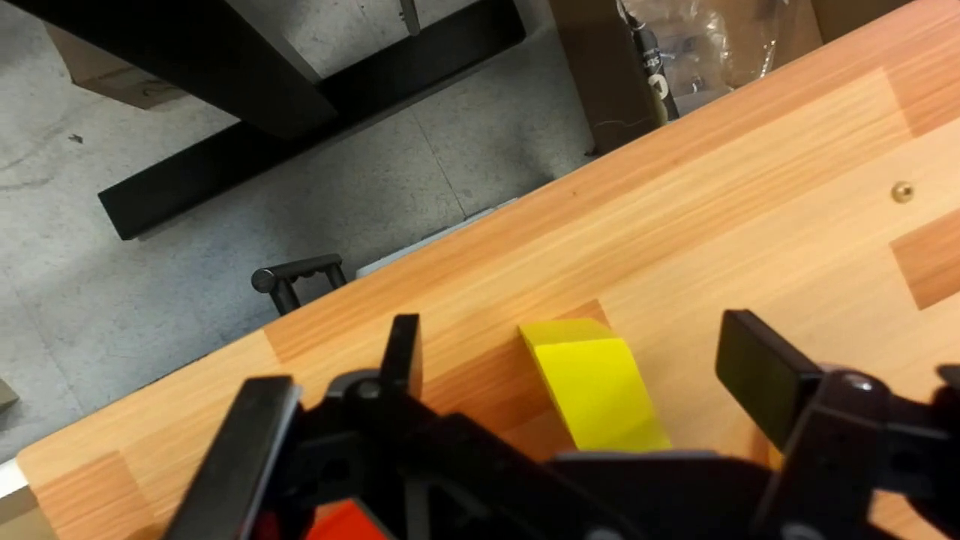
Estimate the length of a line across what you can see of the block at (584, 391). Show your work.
Physical span: about 2.8 cm
Edges: (556, 405), (637, 367)
Apparent span = sqrt((637 - 556)^2 + (405 - 367)^2) = 89 px
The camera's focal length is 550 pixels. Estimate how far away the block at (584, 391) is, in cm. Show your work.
Depth = focal length * physical span / apparent span = 550 * 2.8 / 89 = 17.3 cm
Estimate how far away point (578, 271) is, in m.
0.21
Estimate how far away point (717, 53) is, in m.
0.70
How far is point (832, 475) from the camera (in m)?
0.08
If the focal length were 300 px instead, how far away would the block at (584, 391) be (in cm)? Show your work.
Depth = focal length * physical span / apparent span = 300 * 2.8 / 89 = 9.4 cm
